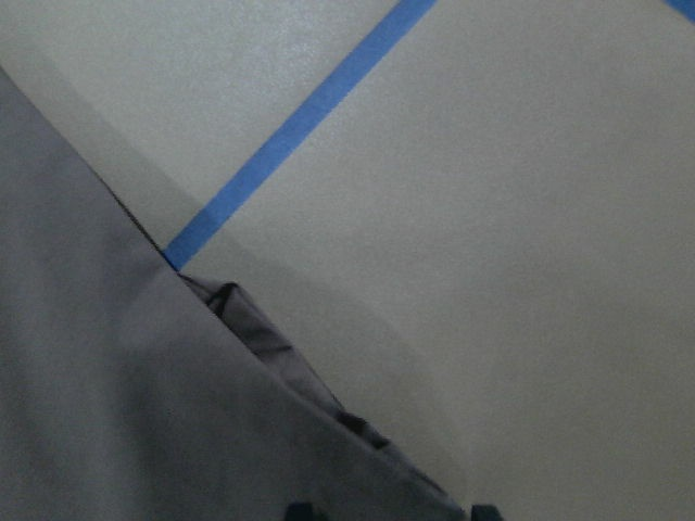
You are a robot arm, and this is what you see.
Looking at the point at 416,334 and the point at 50,59, the camera sits closer to the point at 416,334.
The estimated depth of the point at 554,291 from the camera is 16.0 centimeters.
The direct distance between the point at 463,55 and the point at 50,59 works out to 16.4 centimeters.
The actual distance between the point at 416,334 and the point at 554,291 is close to 4.6 centimeters.
The point at 27,275 sits 17.8 centimeters from the camera.
The point at 463,55 appears at a camera distance of 17.4 centimeters.
From where the picture was taken, the point at 27,360 is about 17.4 centimeters away.
